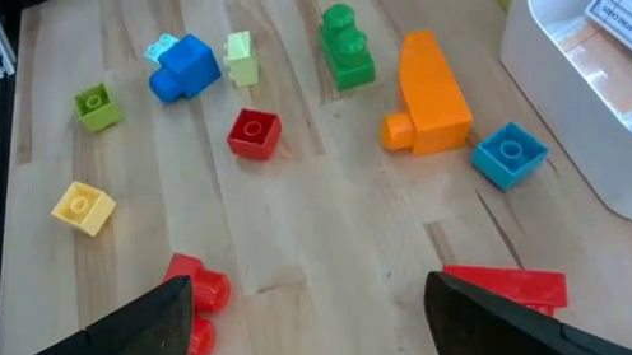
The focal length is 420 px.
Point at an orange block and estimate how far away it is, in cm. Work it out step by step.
Pixel: (431, 89)
Edges: (418, 153), (444, 58)
Apparent span = √((444 - 418)² + (153 - 58)²) = 98 px
Actual span ≈ 7.4 cm
Depth = focal length × actual span / apparent span = 420 × 7.4 / 98 = 31.7 cm
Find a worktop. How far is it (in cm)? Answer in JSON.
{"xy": [320, 216], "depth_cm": 30.0}
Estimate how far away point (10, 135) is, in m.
0.40
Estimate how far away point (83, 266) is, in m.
0.32
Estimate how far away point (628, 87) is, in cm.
27.5
